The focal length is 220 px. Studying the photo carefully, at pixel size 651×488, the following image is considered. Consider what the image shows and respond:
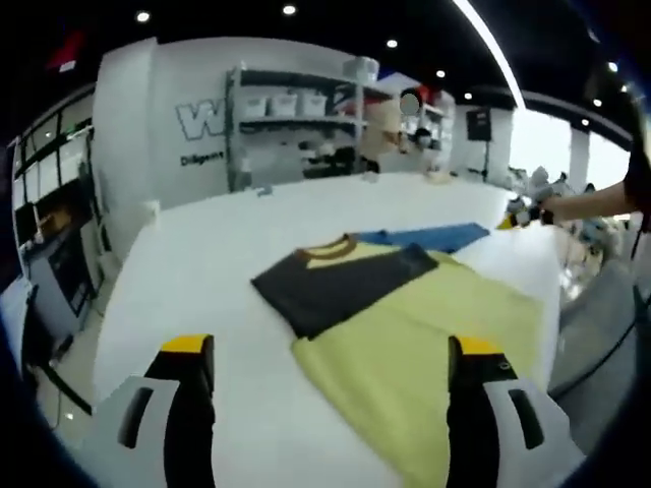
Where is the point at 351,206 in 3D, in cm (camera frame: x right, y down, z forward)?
(7.3, -12.7, 72.5)

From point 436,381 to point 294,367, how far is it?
15.6cm

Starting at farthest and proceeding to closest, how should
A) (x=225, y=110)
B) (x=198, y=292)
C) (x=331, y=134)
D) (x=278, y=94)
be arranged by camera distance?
(x=331, y=134), (x=278, y=94), (x=225, y=110), (x=198, y=292)

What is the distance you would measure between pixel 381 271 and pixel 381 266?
17 millimetres

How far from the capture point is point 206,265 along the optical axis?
383 millimetres

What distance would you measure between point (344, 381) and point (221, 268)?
0.305 meters

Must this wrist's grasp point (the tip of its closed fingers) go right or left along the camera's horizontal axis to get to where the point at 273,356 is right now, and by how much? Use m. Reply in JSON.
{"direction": "left", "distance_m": 0.062}

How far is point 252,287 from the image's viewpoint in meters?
0.331

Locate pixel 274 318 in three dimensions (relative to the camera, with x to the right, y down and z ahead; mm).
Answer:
(-75, 99, 271)

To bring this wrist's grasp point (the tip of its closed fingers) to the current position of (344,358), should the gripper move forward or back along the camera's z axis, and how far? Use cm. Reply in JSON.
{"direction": "forward", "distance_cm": 9.0}

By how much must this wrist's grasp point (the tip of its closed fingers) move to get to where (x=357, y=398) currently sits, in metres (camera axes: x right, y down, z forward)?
(0.029, 0.098, 0.046)

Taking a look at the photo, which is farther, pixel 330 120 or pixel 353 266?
pixel 330 120

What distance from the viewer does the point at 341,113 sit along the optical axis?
8.187 feet

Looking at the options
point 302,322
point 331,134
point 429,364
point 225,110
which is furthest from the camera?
point 331,134

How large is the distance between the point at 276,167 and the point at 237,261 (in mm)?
1596

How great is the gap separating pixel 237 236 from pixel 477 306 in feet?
1.750

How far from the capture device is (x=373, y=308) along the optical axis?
11.30 inches

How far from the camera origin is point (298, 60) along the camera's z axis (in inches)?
85.07

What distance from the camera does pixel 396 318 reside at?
0.879 ft

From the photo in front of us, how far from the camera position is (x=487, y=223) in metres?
0.621

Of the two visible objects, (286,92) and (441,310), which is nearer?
(441,310)

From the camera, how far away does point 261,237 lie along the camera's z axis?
0.500 metres

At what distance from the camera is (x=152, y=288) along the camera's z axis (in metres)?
0.303

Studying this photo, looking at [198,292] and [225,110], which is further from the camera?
[225,110]

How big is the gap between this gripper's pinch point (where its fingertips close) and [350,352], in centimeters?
12.3

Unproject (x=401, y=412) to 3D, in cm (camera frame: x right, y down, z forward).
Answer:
(6.7, 15.9, 15.1)

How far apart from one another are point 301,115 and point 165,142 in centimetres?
159.6
